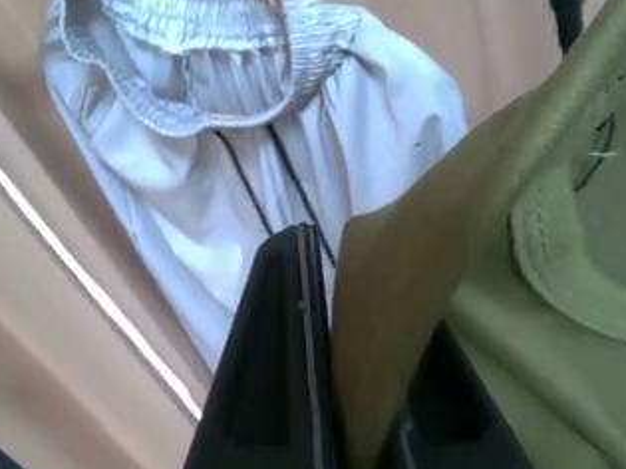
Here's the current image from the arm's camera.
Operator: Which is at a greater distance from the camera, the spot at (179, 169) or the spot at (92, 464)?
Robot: the spot at (92, 464)
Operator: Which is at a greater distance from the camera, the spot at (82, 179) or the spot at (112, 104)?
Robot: the spot at (82, 179)
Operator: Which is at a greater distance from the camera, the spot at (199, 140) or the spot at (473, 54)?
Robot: the spot at (473, 54)
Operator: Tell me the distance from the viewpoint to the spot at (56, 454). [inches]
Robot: about 33.7 in
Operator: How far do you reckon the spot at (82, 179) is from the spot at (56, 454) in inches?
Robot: about 16.2 in
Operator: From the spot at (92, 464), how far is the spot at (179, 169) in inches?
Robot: about 21.6 in
